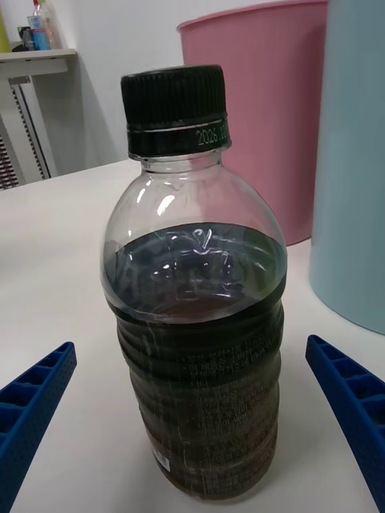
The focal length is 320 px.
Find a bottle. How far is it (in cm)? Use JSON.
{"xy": [194, 278], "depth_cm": 9.3}
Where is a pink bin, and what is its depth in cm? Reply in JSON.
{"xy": [273, 68], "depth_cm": 26.2}
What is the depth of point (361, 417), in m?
0.092
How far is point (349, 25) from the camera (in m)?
0.172
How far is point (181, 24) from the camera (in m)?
0.289
